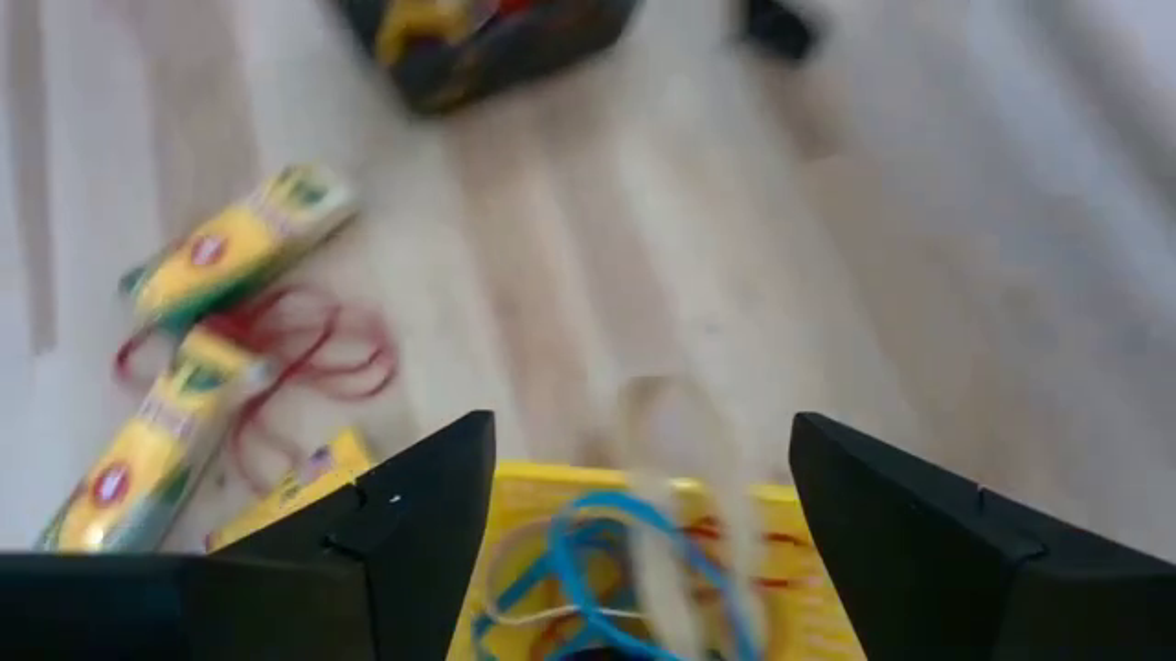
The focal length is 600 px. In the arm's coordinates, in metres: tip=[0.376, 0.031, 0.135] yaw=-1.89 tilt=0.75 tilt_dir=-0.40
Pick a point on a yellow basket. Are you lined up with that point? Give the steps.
Yellow basket: pixel (537, 487)
Going straight down, the gripper lands at: (599, 494)
Error right in the image ~ -0.020 m
Error up in the image ~ 0.003 m
Image right, in the arm's axes = (cos(yaw), sin(yaw)) = (cos(-1.89), sin(-1.89)) = (-0.314, -0.949)
Image up, in the arm's axes = (-sin(yaw), cos(yaw)) = (0.949, -0.314)
Move = error right * image right + error up * image up = -0.020 * (-0.314, -0.949) + 0.003 * (0.949, -0.314) = (0.009, 0.018) m
Goal = tip + move = (0.376, 0.031) + (0.009, 0.018) = (0.385, 0.049) m
Length of the move = sqrt(0.009**2 + 0.018**2) = 0.02012 m
Lined up (within 0.02 m)? 0.02012 >= 0.02, so no
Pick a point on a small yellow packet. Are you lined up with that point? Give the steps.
Small yellow packet: pixel (337, 465)
Going straight down, the gripper lands at: (599, 494)
Error right in the image ~ -0.095 m
Error up in the image ~ 0.013 m
Image right, in the arm's axes = (cos(yaw), sin(yaw)) = (cos(-1.89), sin(-1.89)) = (-0.314, -0.949)
Image up, in the arm's axes = (-sin(yaw), cos(yaw)) = (0.949, -0.314)
Move = error right * image right + error up * image up = -0.095 * (-0.314, -0.949) + 0.013 * (0.949, -0.314) = (0.042, 0.086) m
Goal = tip + move = (0.376, 0.031) + (0.042, 0.086) = (0.418, 0.117) m
Length of the move = sqrt(0.042**2 + 0.086**2) = 0.096 m
Lined up (within 0.02 m)? 0.096 >= 0.02, so no
